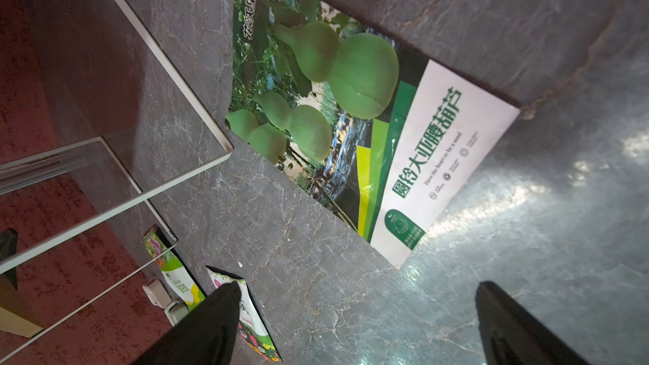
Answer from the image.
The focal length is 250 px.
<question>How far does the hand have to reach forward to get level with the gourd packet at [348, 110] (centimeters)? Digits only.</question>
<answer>8.5</answer>
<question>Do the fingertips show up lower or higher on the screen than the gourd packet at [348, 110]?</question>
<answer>Lower.</answer>
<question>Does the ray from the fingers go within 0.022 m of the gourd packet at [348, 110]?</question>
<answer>No.</answer>
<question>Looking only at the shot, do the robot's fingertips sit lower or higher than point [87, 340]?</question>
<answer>Higher.</answer>
